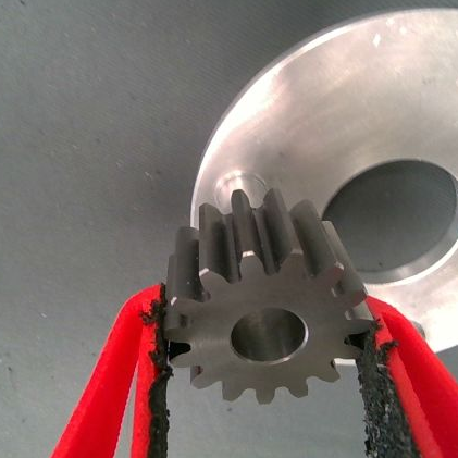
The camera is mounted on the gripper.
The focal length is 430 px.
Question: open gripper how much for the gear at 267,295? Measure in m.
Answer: Around 0.038 m across.

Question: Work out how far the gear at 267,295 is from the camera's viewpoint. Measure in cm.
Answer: About 7.9 cm from the camera.

